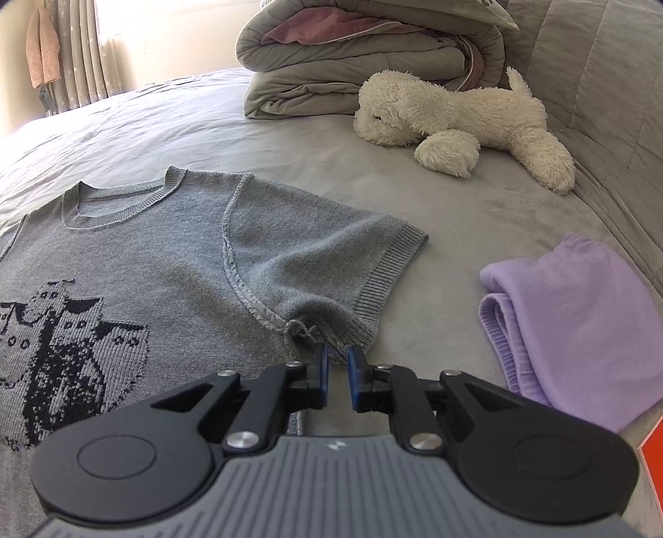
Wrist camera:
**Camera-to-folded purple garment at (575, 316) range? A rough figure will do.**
17 cm

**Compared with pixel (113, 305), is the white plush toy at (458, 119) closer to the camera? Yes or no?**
No

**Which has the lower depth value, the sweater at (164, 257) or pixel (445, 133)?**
The sweater at (164, 257)

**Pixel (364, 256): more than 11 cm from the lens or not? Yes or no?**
Yes

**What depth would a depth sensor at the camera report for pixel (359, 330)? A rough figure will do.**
18 cm

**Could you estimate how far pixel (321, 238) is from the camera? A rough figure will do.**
26 cm

